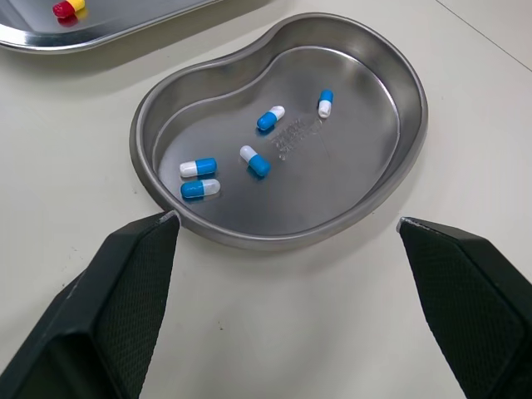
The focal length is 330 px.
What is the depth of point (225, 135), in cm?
18.1
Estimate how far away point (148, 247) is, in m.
0.08
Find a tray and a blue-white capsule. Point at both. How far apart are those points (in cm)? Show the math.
Tray: at (338, 165), depth ≈ 18.8 cm
Blue-white capsule: at (196, 189), depth ≈ 15.8 cm
Offset in the image plane ≈ 7.7 cm
Depth offset = 18.8 − 15.8 = 3.0 cm
Straight-line distance = √(offset in the image plane² + depth offset²) = √(7.7² + 3.0²) = 8.3 cm
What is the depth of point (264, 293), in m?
0.15
